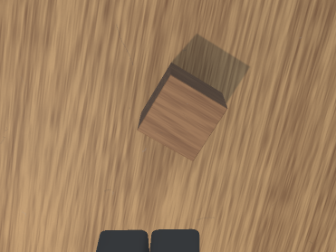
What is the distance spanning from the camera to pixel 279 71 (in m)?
0.260

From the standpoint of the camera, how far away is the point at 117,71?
0.262 meters

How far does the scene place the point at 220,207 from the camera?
0.933 feet

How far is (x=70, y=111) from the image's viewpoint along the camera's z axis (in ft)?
0.881

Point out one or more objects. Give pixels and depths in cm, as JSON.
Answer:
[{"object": "cube", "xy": [182, 112], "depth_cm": 23.6}]

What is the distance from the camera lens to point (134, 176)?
0.279 meters

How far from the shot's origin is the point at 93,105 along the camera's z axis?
268 millimetres

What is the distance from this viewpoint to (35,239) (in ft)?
0.959
